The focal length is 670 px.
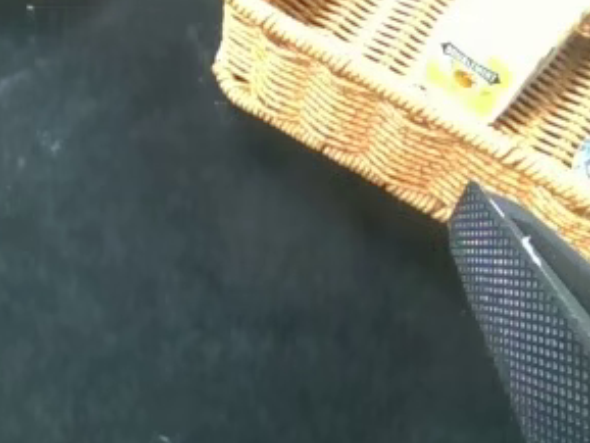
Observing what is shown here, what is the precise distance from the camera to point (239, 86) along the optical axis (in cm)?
31.1

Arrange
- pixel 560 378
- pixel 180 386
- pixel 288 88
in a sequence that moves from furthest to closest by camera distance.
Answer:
pixel 288 88 → pixel 180 386 → pixel 560 378

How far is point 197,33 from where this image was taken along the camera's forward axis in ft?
1.083

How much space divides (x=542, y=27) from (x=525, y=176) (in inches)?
2.94

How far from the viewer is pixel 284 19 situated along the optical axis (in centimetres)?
25.6

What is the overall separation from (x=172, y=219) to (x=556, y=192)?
148 millimetres

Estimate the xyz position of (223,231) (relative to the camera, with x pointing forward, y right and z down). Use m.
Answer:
(0.291, -0.032, 0.005)

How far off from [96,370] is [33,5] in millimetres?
194

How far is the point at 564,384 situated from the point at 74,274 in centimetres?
21.8

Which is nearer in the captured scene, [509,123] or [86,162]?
[86,162]

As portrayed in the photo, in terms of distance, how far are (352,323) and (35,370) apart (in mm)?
132

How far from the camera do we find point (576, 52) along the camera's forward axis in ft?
1.123

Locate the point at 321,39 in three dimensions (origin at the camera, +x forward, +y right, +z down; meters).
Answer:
(0.253, 0.009, -0.067)

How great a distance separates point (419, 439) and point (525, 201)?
0.099 m

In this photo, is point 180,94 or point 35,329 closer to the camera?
point 35,329

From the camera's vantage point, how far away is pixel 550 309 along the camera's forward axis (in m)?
0.105

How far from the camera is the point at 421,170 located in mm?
287

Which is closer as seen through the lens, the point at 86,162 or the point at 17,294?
the point at 17,294

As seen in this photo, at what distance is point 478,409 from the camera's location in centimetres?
27.6

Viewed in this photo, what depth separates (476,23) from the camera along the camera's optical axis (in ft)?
0.947

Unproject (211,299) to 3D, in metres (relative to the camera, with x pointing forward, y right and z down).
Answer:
(0.279, -0.036, 0.033)

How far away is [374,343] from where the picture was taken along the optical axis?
11.05 inches

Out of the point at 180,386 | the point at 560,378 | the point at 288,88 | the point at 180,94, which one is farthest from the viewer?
the point at 180,94
